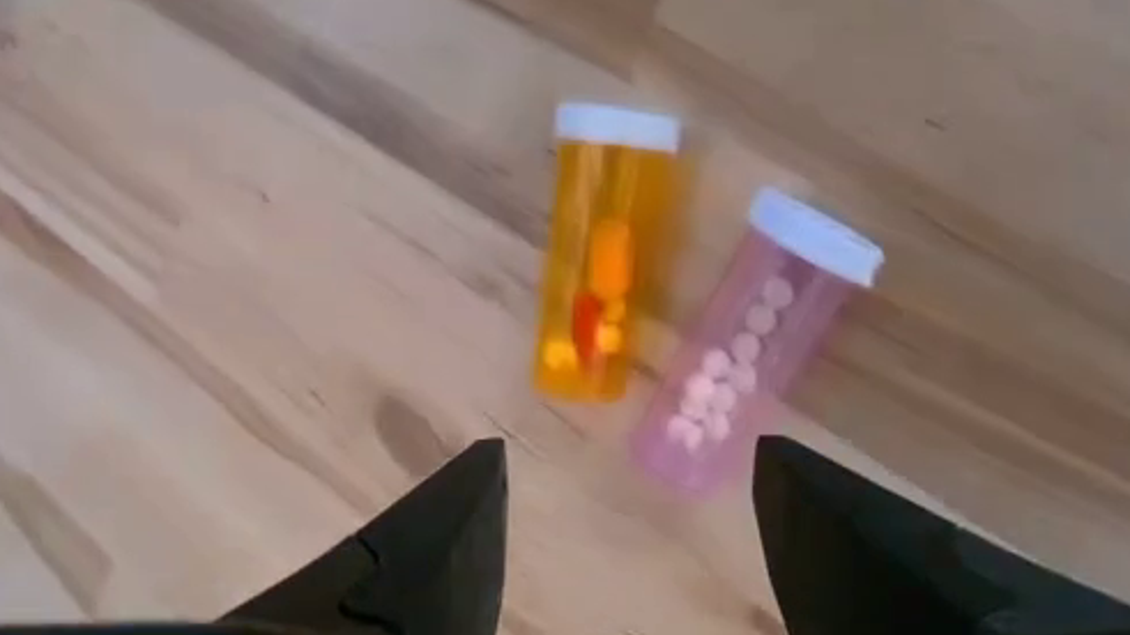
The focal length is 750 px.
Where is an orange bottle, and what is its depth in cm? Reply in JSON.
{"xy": [606, 251], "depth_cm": 16.7}
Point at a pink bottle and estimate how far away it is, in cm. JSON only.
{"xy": [751, 339], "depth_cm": 16.3}
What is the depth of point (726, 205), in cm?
16.2
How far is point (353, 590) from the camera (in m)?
0.062
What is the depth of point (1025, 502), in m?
0.146
